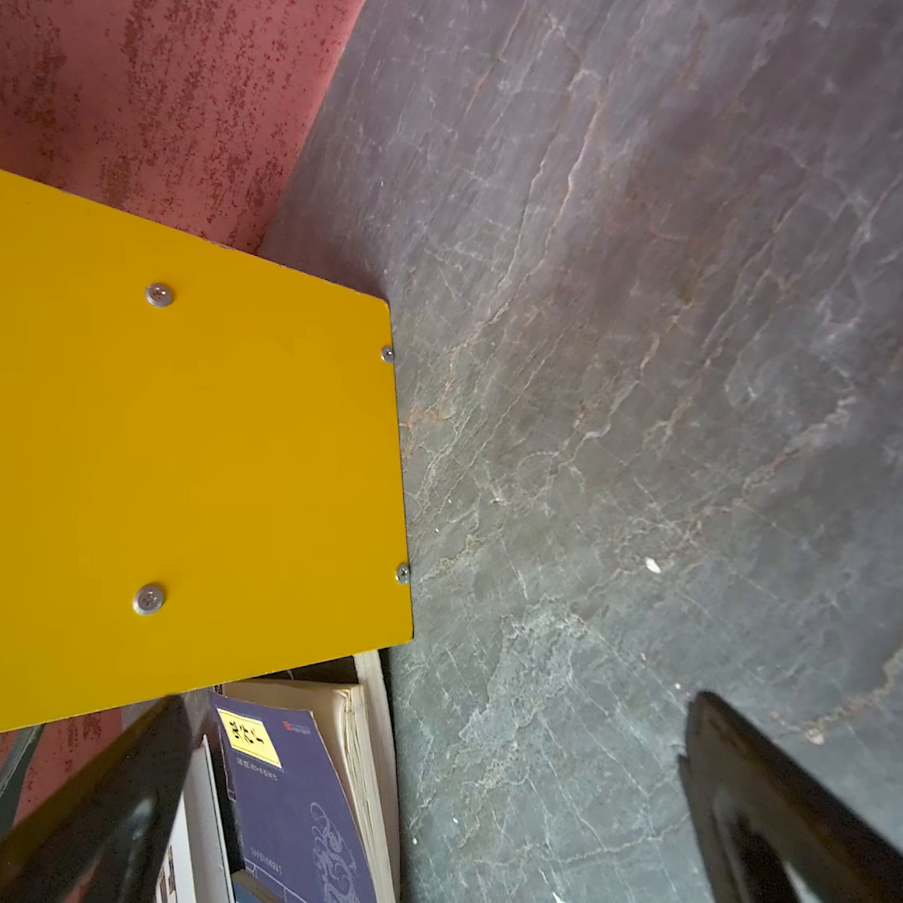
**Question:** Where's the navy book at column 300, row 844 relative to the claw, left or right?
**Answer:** left

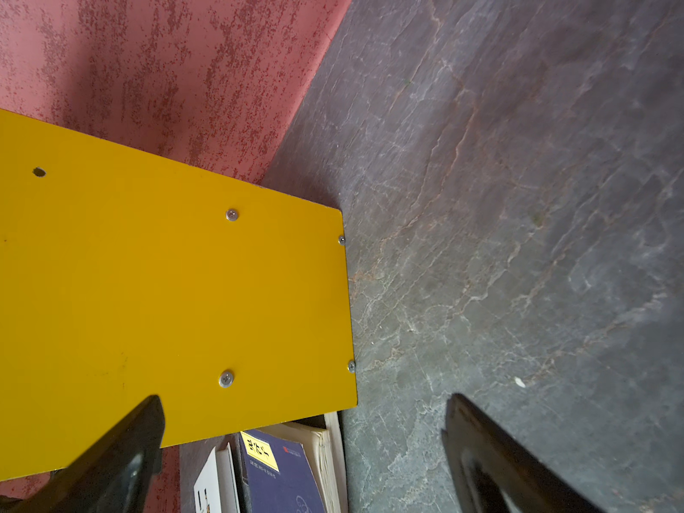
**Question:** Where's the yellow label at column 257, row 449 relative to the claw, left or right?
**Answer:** left

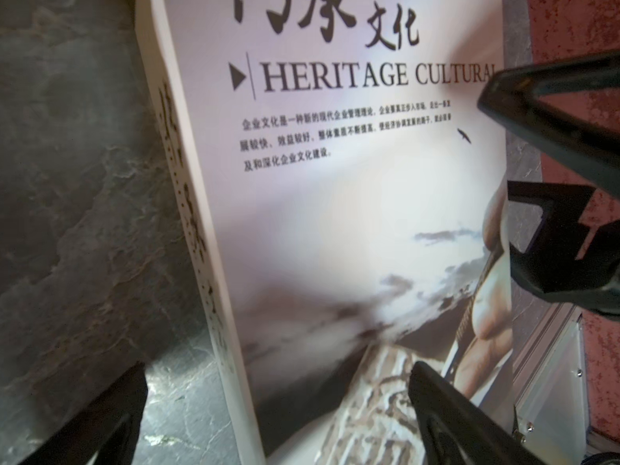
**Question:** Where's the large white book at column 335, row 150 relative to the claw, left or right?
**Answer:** right

